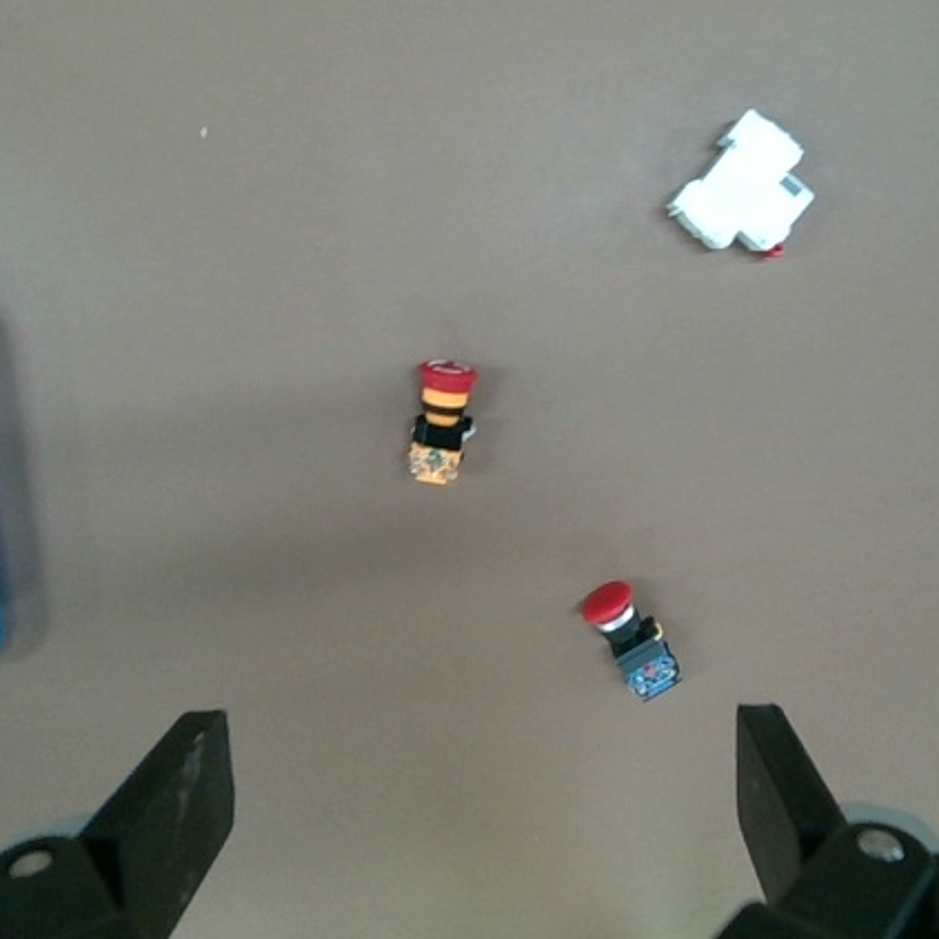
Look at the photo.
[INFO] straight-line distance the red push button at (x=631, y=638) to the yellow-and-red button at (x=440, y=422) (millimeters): 198
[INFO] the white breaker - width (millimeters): 83
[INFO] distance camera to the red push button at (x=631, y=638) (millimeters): 591
